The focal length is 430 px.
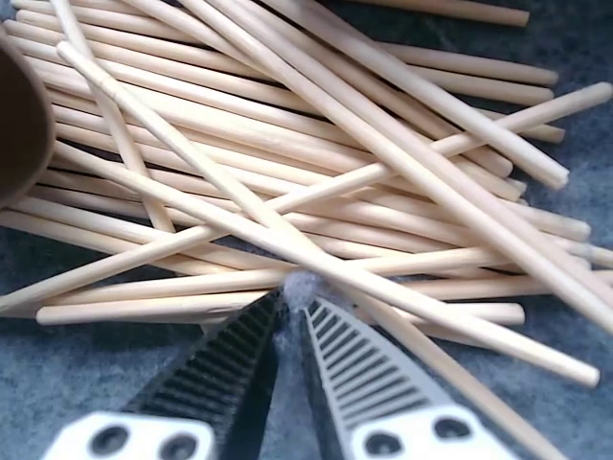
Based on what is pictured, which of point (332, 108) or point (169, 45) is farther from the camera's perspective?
point (169, 45)

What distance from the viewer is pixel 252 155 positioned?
0.139m

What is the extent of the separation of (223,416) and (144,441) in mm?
14

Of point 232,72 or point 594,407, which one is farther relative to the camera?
point 232,72

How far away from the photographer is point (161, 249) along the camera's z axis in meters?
0.128

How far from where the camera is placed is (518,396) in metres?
0.125

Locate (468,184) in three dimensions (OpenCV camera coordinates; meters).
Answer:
(0.042, -0.012, 0.112)

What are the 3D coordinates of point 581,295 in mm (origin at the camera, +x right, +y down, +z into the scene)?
(65, 15, 102)

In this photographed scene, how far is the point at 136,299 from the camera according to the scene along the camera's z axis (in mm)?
131

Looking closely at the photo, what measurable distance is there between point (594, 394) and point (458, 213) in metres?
0.068

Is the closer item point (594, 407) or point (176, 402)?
point (176, 402)

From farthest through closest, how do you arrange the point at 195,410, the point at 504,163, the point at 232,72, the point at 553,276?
the point at 232,72, the point at 504,163, the point at 553,276, the point at 195,410

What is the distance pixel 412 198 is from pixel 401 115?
0.085 feet

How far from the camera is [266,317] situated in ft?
0.355

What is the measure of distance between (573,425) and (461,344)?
3.7 cm

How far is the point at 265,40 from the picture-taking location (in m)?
0.131

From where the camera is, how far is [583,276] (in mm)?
104

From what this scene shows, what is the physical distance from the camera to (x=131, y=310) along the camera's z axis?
0.129 m

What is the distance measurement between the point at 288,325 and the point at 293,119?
65mm

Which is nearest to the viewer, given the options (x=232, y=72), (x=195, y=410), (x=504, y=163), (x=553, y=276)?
(x=195, y=410)

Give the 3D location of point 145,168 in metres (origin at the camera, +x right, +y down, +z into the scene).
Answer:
(-0.051, -0.020, 0.139)

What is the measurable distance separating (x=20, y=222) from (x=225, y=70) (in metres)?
0.082

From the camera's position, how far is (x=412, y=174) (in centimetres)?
11.5
